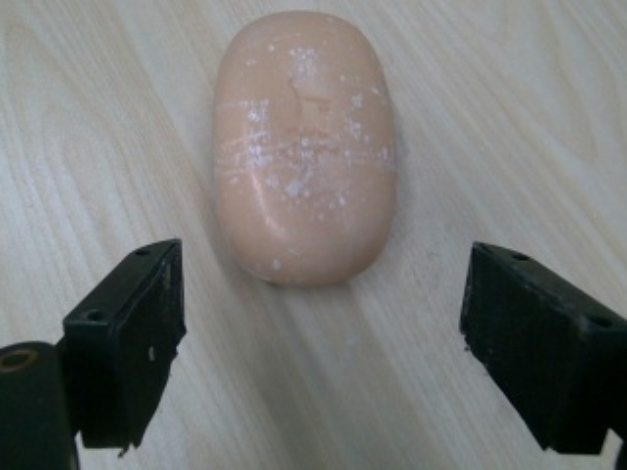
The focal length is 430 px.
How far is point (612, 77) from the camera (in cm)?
16.3
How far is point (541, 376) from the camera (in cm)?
7.2
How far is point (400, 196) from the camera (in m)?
0.151
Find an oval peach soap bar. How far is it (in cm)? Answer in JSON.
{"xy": [304, 147], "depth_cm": 12.5}
